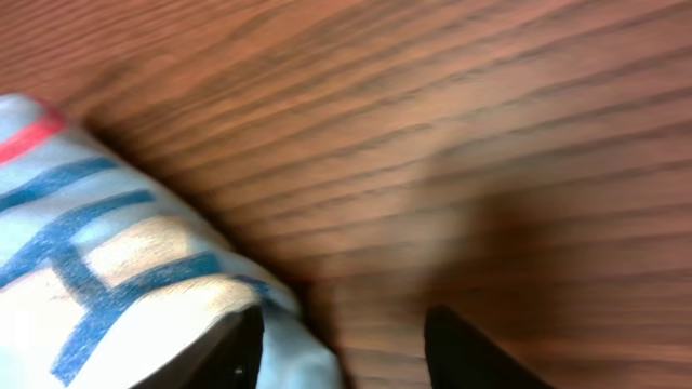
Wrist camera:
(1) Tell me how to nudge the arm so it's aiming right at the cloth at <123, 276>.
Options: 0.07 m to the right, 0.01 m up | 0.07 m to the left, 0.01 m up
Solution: 0.07 m to the left, 0.01 m up
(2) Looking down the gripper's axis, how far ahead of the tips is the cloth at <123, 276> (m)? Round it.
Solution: 0.01 m
